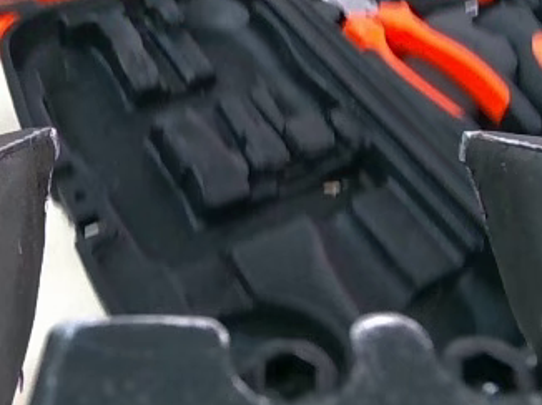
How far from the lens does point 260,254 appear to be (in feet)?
0.78

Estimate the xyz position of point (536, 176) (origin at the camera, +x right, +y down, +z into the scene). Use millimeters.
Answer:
(33, -3, 84)

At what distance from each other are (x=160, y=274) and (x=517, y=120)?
0.18 meters

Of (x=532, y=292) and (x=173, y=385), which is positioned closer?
(x=173, y=385)

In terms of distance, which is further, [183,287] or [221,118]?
[221,118]

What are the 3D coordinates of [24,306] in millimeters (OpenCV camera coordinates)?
(-31, 13, 81)

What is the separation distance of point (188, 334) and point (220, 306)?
180 mm

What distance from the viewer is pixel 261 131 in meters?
0.28

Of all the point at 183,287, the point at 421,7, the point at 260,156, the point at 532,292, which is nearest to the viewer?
the point at 532,292

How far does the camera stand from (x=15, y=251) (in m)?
0.08

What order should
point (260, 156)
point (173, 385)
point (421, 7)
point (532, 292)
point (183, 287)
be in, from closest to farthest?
point (173, 385) < point (532, 292) < point (183, 287) < point (260, 156) < point (421, 7)

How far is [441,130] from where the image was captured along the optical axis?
285mm

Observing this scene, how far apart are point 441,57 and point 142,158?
15.4 centimetres

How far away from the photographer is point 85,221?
0.24m

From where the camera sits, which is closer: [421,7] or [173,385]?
[173,385]

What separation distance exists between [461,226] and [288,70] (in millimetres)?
112

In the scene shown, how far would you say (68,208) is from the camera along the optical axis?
238 millimetres

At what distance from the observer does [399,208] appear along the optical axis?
26.8 centimetres

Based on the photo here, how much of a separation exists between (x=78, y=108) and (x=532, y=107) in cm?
20.7

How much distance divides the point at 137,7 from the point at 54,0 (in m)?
0.04

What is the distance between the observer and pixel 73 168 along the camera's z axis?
25.4 cm

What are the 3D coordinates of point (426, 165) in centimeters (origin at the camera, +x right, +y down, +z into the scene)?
(6.3, -1.6, 27.2)

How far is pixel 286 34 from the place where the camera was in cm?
32.1
